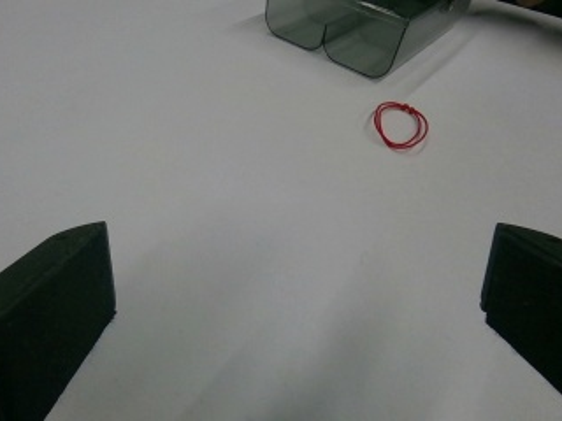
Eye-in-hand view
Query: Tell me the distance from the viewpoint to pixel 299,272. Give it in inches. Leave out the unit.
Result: 7
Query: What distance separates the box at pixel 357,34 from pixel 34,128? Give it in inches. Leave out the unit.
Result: 9
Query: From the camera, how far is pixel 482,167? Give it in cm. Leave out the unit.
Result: 25
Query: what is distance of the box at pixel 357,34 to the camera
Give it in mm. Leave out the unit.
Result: 292
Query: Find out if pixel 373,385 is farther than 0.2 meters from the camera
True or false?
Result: false
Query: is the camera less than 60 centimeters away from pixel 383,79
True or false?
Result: true
